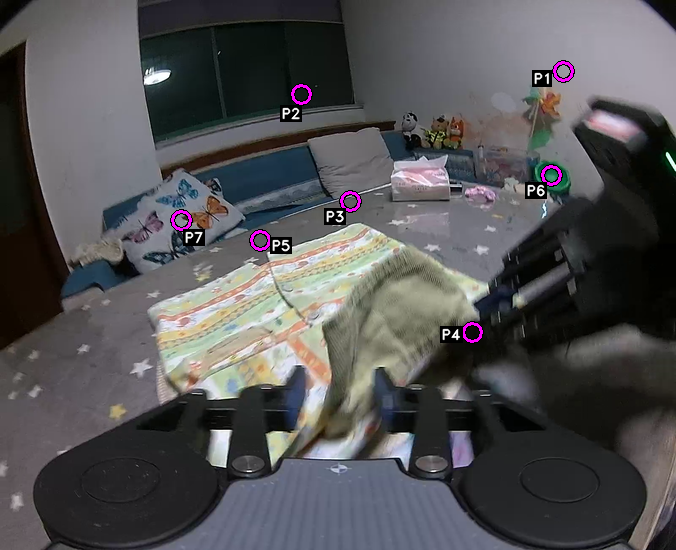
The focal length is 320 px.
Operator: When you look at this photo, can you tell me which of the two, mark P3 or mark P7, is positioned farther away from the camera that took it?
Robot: Mark P7
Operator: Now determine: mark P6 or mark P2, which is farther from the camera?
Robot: Mark P2
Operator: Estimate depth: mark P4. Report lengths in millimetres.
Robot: 200 millimeters
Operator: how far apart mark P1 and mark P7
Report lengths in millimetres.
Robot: 2364 millimeters
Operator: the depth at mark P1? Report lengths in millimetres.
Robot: 1168 millimeters
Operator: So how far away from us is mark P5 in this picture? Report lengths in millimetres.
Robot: 531 millimeters
